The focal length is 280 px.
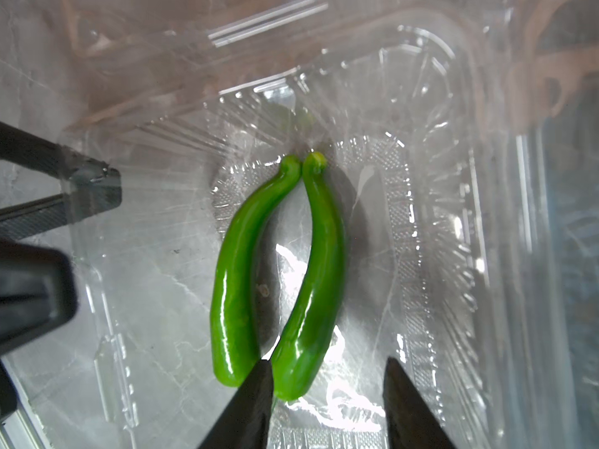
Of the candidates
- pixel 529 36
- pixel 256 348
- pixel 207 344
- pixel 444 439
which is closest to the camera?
pixel 444 439

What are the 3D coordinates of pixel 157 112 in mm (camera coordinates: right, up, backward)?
(-75, 56, -157)

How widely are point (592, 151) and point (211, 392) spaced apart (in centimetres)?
20.6

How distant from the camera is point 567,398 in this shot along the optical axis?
105mm

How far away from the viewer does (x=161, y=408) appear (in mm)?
177

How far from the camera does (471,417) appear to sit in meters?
0.119

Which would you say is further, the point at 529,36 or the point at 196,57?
the point at 196,57

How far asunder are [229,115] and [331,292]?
3.73 inches

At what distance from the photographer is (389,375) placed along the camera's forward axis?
8.5 centimetres

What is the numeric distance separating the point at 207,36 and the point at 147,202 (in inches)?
3.47

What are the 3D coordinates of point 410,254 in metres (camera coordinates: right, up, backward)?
(0.049, -0.012, -0.120)

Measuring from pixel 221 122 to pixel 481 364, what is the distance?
159mm

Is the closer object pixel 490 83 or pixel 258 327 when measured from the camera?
pixel 490 83

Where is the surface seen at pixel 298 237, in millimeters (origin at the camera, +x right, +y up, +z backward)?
(0, -6, -138)

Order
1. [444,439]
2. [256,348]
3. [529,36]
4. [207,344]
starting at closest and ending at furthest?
[444,439], [529,36], [256,348], [207,344]

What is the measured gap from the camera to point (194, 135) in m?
0.151

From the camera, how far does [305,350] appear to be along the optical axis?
11.8 cm

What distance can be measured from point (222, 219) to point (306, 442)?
115mm

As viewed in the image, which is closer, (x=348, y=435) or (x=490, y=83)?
(x=490, y=83)

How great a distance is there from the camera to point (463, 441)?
0.397 feet

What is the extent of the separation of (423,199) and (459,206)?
1.5 cm

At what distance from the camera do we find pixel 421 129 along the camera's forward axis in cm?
11.3

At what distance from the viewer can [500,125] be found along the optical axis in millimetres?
103
